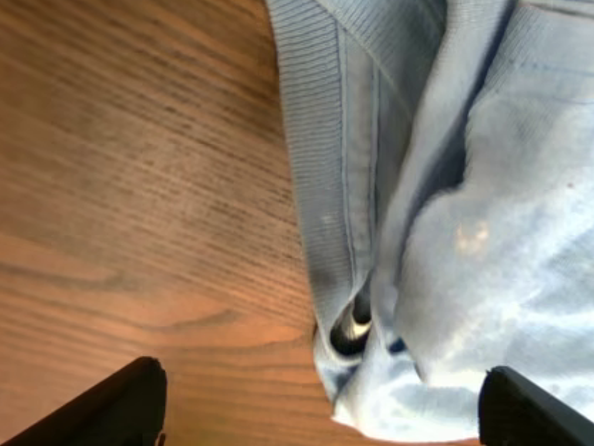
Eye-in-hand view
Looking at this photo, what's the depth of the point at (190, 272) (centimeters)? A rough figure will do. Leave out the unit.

16

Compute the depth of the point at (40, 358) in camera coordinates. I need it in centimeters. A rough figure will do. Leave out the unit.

18

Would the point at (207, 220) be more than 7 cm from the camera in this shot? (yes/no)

Yes.

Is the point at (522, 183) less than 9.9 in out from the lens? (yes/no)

Yes.

